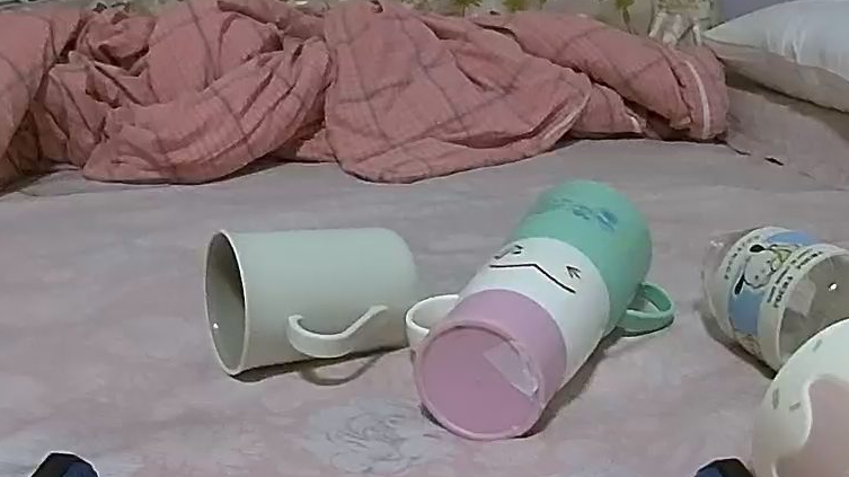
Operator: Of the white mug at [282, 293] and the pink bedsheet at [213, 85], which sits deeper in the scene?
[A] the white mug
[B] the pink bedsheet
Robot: [B]
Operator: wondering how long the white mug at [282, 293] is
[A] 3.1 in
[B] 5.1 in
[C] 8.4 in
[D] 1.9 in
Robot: [B]
